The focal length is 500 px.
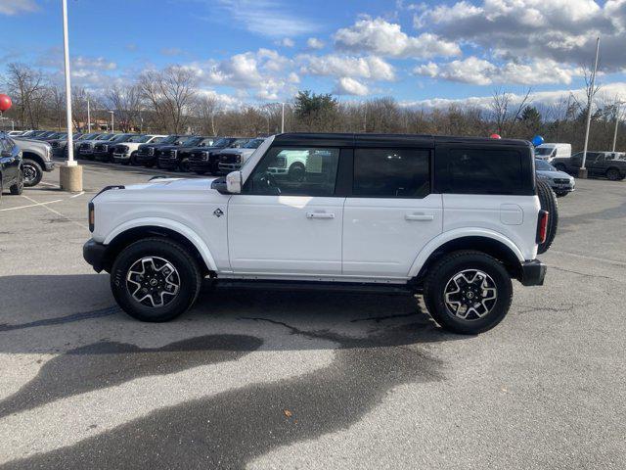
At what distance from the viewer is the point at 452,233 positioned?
4.61 m

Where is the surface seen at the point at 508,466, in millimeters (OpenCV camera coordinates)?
(1103, 1307, 2832)

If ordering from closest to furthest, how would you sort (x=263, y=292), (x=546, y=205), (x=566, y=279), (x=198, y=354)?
(x=198, y=354), (x=546, y=205), (x=263, y=292), (x=566, y=279)

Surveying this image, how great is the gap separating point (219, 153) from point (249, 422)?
1961 cm

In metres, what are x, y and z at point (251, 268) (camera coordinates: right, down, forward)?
(-0.59, 0.32, 4.80)

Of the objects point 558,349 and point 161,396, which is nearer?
point 161,396

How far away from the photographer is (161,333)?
4.62m

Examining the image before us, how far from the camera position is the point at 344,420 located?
3.27m

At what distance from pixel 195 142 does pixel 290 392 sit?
24.2 meters

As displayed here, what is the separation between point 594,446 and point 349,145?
3018 millimetres

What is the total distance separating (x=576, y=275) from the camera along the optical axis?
23.9 feet

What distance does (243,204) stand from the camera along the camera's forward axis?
4680 millimetres

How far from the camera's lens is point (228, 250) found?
187 inches

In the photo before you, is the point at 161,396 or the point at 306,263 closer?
the point at 161,396

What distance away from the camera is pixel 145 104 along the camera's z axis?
67688 mm

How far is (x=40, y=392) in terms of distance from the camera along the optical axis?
3.52 metres

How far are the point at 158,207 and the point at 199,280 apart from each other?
31.2 inches

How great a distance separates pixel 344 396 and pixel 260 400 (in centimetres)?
60

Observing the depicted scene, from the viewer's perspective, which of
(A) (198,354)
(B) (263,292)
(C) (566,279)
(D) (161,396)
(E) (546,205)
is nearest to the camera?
(D) (161,396)

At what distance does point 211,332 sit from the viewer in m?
4.68

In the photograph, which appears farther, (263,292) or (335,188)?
(263,292)

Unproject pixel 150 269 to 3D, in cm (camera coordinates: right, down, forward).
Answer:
(-154, 33, 475)

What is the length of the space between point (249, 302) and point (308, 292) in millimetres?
746
